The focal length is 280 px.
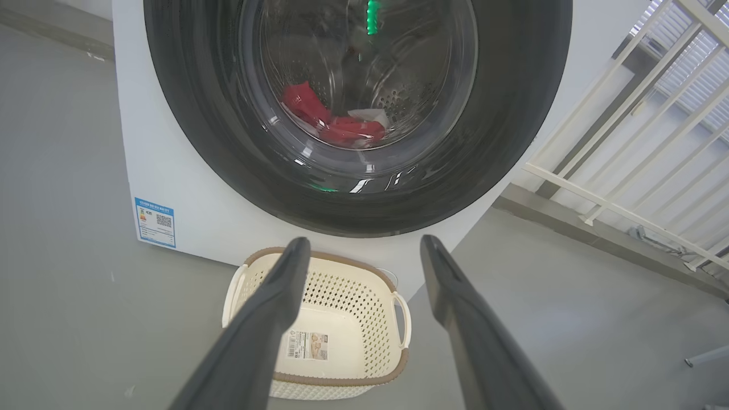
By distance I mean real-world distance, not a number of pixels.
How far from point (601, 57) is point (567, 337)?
851 millimetres

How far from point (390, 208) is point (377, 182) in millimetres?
45

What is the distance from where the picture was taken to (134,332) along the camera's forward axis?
46.3 cm

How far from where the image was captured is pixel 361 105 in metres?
0.487

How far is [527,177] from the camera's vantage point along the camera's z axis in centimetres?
145.2

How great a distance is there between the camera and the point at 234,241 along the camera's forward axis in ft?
1.814

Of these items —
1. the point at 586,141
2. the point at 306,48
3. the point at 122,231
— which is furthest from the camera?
the point at 586,141

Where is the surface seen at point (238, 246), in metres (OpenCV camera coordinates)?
(-0.247, 0.099, 0.561)

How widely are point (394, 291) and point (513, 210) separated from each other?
1113 millimetres

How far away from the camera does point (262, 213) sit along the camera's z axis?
50.4 centimetres

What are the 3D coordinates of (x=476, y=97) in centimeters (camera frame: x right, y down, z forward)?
(14.3, -12.6, 35.0)

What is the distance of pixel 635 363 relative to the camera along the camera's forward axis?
0.851m

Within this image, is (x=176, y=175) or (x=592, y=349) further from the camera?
(x=592, y=349)

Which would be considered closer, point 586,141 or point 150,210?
point 150,210

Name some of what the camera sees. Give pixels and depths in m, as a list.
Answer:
- perforated steel drum (407, 99): 0.457 m

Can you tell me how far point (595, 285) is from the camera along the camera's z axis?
1125mm

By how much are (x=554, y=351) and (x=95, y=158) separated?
4.395 feet

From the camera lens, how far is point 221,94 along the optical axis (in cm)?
35.5
